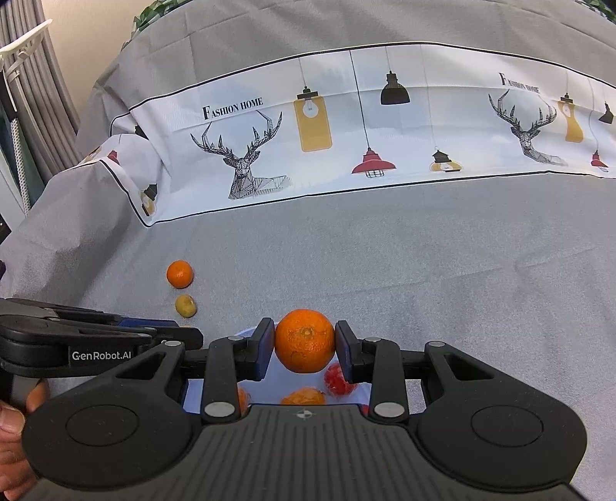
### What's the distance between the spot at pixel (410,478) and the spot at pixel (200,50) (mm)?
Approximately 680 mm

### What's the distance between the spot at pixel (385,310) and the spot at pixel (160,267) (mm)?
Approximately 347 mm

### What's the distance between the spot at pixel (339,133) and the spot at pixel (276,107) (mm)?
Approximately 139 mm

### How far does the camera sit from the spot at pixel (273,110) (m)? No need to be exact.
Approximately 0.53 m

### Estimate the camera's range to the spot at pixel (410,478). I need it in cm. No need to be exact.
Approximately 4 cm

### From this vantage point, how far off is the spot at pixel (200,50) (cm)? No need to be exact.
Approximately 46 cm

